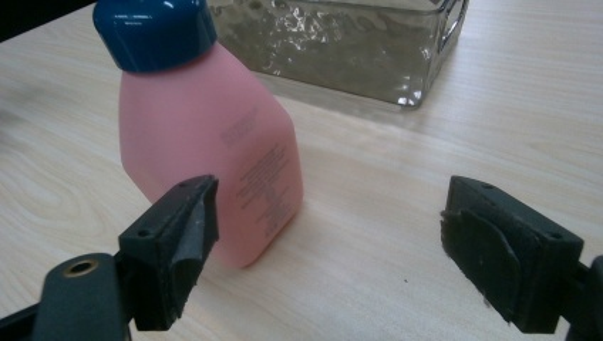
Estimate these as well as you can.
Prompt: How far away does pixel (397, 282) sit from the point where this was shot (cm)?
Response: 16.0 cm, roughly.

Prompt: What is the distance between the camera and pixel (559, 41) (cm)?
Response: About 29.9 cm from the camera.

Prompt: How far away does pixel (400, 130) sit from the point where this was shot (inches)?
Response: Somewhere near 9.3 in.

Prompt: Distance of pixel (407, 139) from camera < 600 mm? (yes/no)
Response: yes

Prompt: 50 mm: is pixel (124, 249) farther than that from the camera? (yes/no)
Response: yes

